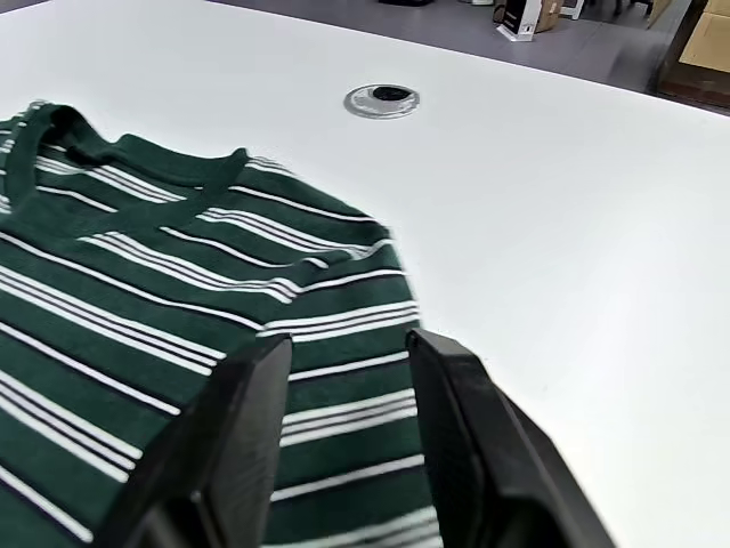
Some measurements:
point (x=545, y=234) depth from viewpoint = 18.7 centimeters
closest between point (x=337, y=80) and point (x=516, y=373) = point (x=516, y=373)
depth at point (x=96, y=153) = 22.7 centimeters
